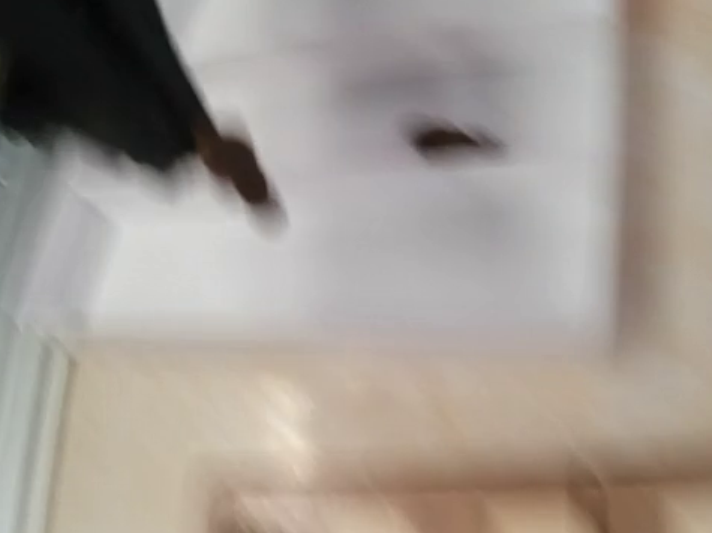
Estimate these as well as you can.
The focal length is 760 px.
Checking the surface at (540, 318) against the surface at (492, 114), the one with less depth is the surface at (540, 318).
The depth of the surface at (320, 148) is 37.1 centimeters.
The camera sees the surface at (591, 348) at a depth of 28.5 centimeters.
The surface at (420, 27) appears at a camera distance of 38.8 centimeters.
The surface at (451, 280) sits 31.6 centimeters from the camera.
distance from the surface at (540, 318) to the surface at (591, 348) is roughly 2.4 centimeters
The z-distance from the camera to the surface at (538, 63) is 35.4 centimeters.
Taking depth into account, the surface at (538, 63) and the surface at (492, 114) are 3.6 centimeters apart.
